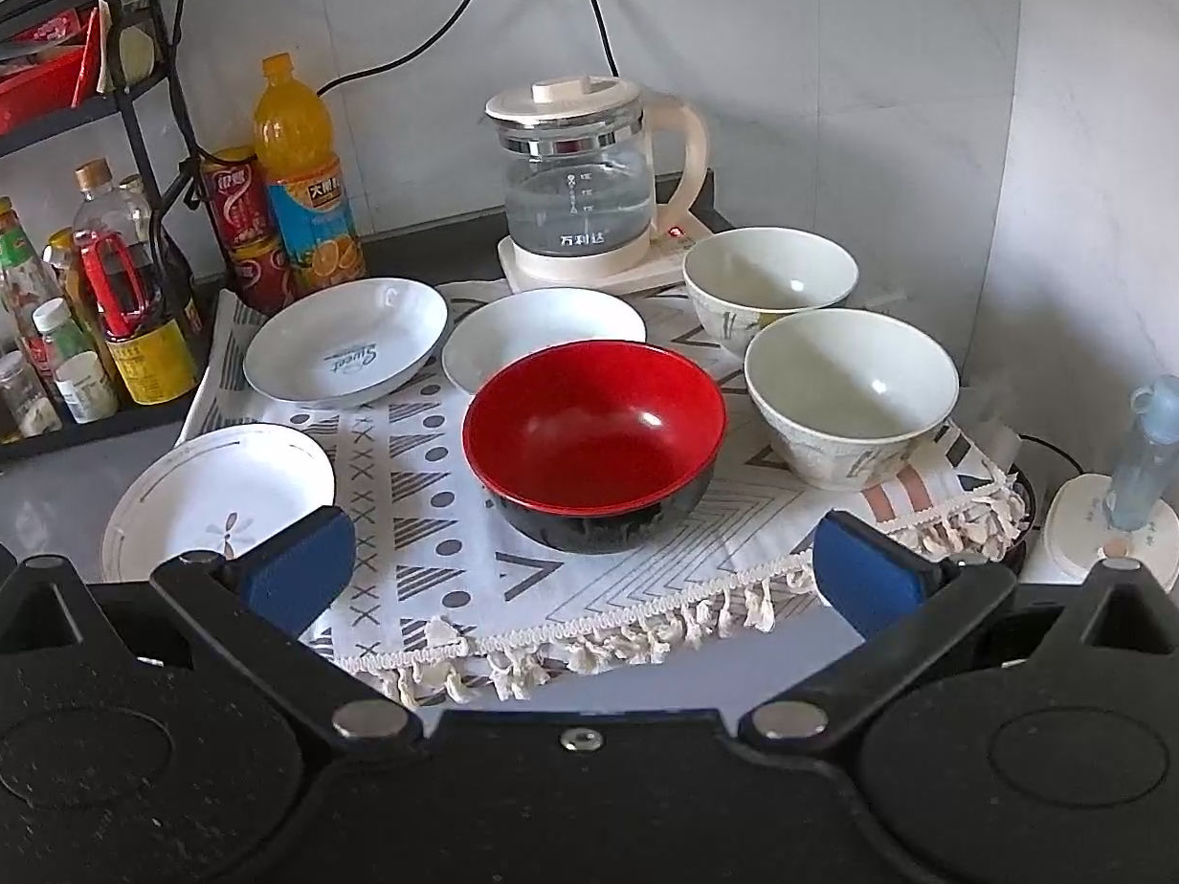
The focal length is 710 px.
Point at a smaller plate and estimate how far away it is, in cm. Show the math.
Location: (534, 324)
Edge pixels: (441, 363), (626, 302)
Size in the image = sqrt((626 - 441)**2 + (363 - 302)**2) = 195 px
Actual size ~ 17.4 cm
Distance from the camera = focal length * actual size / size in the image = 710 * 17.4 / 195 = 63.4 cm
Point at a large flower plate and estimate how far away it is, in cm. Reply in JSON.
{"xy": [218, 506], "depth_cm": 50.4}
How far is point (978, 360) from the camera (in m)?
1.20
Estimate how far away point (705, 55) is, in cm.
79.6
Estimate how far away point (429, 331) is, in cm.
66.7
